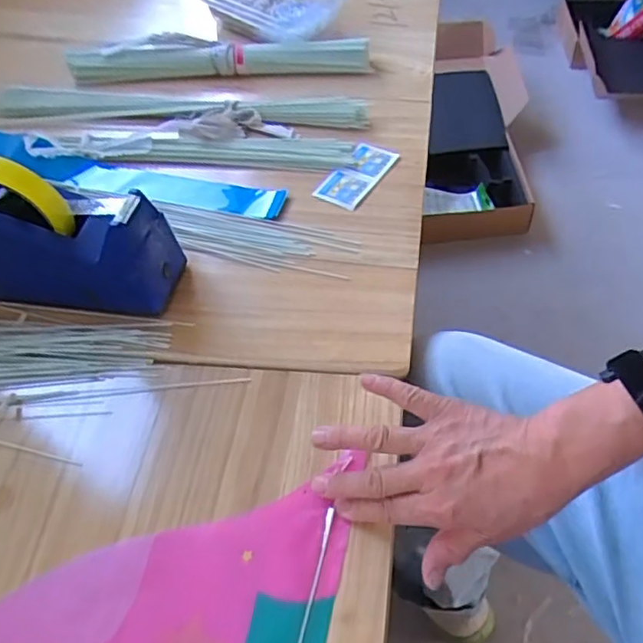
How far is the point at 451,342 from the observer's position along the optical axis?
1.741ft

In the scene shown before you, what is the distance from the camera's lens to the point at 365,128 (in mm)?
692

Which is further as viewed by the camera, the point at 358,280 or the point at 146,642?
the point at 358,280

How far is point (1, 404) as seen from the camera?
0.52 metres

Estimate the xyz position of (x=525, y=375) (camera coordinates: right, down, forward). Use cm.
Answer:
(17.1, 4.6, 48.7)

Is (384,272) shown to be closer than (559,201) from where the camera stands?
Yes

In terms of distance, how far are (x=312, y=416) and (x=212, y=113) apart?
1.294 feet

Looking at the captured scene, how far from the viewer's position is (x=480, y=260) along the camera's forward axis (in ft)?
3.97

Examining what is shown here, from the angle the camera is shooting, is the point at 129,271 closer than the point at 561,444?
No

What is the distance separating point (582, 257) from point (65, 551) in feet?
3.71

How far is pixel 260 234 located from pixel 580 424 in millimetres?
369

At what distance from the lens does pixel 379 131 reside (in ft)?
2.28

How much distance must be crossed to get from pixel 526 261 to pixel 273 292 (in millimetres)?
805

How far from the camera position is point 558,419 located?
1.162 feet

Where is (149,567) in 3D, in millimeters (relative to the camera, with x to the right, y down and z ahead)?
(-114, 168, 425)

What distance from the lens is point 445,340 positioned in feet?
1.75

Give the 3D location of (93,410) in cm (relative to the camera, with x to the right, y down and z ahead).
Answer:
(-17.8, 7.3, 51.3)

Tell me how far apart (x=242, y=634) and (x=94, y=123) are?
0.58 metres

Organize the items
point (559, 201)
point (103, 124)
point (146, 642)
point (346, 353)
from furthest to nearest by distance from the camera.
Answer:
point (559, 201) > point (103, 124) > point (346, 353) > point (146, 642)

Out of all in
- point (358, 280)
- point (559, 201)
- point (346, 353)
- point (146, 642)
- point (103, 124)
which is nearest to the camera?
point (146, 642)

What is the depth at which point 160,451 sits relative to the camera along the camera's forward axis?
0.49m

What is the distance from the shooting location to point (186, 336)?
54.3 cm

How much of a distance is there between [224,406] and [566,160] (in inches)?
44.72
